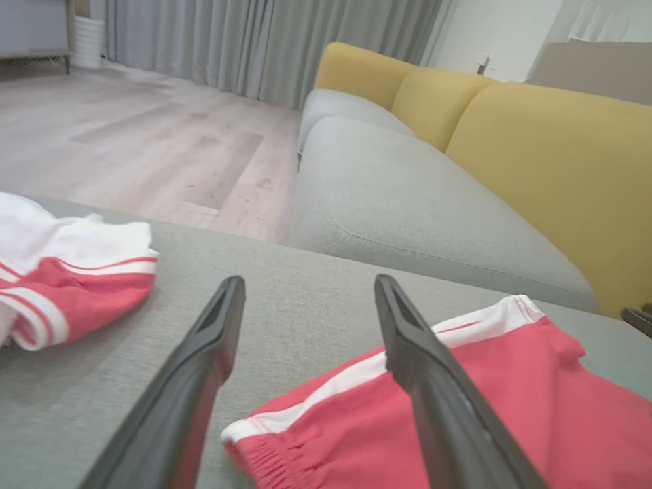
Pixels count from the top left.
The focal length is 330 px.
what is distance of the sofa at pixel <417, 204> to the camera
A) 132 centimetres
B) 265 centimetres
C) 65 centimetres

C

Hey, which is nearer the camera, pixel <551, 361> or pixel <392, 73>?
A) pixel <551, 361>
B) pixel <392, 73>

A

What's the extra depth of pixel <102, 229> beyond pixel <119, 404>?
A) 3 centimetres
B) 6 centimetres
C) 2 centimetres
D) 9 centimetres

D

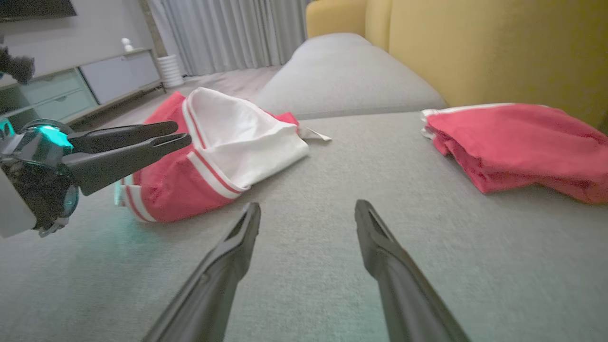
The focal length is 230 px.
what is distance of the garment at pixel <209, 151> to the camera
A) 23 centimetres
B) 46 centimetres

A

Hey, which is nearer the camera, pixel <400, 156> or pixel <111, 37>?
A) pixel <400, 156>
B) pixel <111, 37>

A

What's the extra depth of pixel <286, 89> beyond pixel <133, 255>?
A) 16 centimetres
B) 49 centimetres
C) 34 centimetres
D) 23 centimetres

B

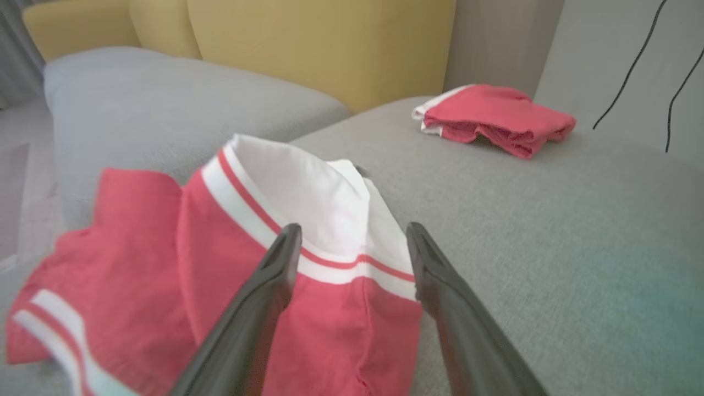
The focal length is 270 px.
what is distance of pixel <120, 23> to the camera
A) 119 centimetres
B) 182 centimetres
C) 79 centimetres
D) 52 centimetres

B

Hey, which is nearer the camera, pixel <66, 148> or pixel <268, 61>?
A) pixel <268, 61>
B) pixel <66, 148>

B

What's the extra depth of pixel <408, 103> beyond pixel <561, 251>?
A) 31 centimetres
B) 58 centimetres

A

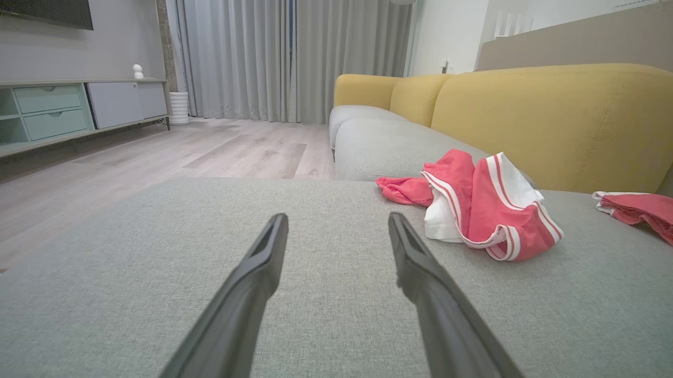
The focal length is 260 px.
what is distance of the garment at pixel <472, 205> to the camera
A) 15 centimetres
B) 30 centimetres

B

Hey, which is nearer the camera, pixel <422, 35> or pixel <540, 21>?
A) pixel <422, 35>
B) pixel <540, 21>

B

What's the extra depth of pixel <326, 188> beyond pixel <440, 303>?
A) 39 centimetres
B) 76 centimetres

A

